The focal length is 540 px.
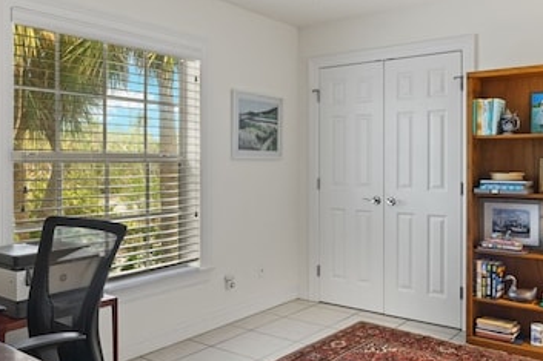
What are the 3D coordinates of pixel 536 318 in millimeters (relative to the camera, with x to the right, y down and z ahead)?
(1860, 970, 3788)

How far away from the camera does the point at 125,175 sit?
139 inches

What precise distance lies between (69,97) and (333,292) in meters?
2.84

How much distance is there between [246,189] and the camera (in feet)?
14.5

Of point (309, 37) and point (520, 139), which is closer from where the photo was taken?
point (520, 139)

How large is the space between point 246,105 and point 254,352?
1.92m

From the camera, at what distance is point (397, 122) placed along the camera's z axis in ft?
14.4

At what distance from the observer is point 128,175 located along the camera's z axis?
11.7ft

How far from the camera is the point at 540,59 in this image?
3.73 metres

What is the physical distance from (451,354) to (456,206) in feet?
3.69

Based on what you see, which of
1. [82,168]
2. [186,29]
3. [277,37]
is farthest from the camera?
[277,37]

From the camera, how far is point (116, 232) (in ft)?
6.91

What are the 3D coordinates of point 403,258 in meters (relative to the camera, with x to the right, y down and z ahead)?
(1.08, 0.64, 4.40)

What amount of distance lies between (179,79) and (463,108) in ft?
7.03

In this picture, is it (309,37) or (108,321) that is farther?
(309,37)

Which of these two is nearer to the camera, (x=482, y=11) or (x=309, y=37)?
(x=482, y=11)

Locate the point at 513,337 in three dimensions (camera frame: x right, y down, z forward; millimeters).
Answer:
(1634, 1059, 3652)

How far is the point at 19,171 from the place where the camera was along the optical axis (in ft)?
9.65

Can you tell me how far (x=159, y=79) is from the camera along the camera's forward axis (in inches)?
147

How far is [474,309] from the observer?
12.5 feet

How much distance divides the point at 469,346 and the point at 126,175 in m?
2.60

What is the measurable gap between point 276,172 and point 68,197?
1.98 m

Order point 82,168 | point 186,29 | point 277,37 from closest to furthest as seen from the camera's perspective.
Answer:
point 82,168, point 186,29, point 277,37
